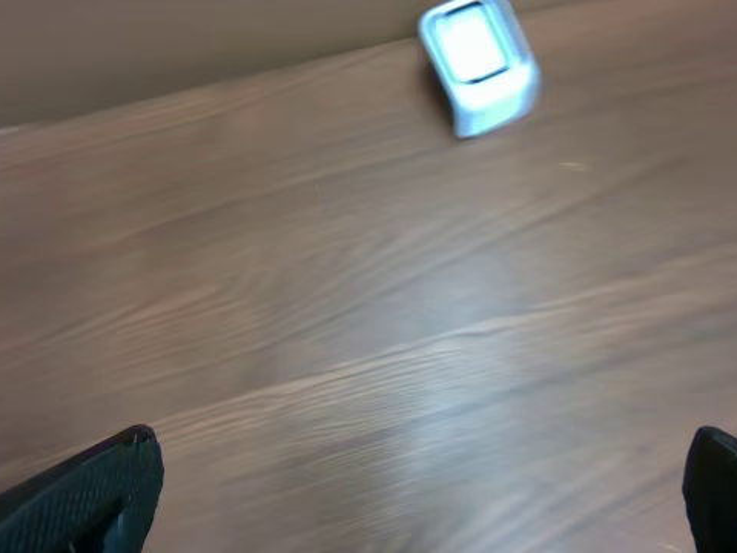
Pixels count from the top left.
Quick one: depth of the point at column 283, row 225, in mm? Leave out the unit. 556
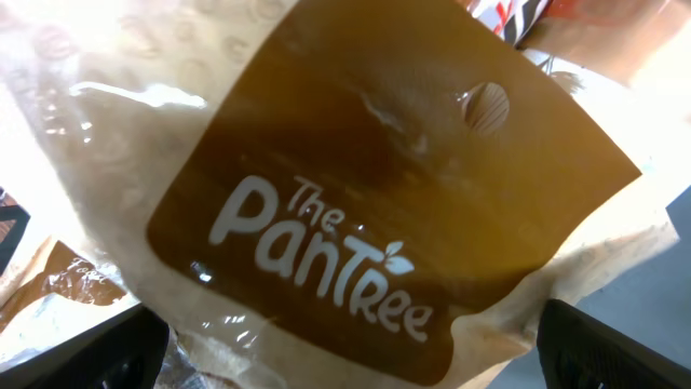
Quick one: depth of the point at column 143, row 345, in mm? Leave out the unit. 83
